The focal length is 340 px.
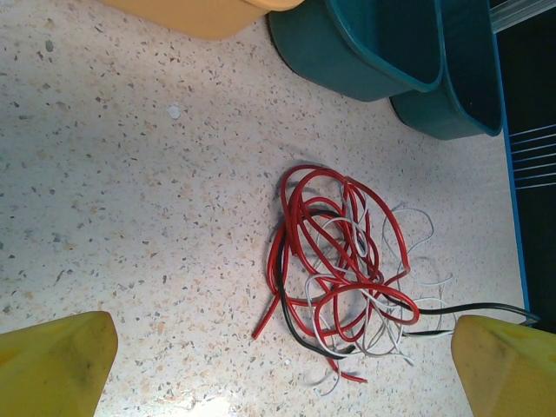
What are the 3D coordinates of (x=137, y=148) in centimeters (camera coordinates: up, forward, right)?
(3.1, 17.8, -7.4)

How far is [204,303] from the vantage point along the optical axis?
0.629ft

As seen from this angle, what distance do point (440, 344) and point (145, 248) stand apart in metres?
0.338

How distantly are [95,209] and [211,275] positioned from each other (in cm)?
7.2

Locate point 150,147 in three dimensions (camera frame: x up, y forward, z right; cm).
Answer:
(3.3, 18.3, -6.9)

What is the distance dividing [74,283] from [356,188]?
0.681 ft

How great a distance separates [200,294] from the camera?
19.1 cm

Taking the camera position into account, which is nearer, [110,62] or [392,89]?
[110,62]

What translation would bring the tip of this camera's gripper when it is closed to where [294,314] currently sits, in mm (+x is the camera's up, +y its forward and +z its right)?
(-38, 136, 10)

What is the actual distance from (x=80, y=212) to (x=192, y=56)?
11.5 centimetres

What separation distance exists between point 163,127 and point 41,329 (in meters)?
0.133

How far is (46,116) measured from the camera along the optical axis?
0.499 feet

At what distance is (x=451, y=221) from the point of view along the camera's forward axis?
0.426 m

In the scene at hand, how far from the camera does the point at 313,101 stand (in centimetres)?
27.7

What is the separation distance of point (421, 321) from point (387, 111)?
0.728 feet

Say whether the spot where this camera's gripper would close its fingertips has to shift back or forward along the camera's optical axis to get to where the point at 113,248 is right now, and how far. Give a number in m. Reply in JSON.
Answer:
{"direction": "forward", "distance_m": 0.071}

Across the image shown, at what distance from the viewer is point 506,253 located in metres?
0.558

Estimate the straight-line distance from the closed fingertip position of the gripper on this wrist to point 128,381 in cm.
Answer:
11.1

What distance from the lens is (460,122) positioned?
1.103 feet

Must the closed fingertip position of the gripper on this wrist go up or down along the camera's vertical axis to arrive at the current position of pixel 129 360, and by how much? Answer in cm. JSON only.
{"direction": "down", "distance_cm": 4.0}

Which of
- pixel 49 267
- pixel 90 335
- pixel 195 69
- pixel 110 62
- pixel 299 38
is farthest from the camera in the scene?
pixel 299 38

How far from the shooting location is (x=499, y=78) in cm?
41.0

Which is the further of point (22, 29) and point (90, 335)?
point (22, 29)

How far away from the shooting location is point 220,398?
19.1 centimetres

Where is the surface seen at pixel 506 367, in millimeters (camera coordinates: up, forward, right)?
(-34, 72, 49)

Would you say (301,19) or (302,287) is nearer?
(301,19)

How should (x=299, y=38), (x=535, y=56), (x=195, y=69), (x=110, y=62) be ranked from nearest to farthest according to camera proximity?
(x=110, y=62), (x=195, y=69), (x=299, y=38), (x=535, y=56)
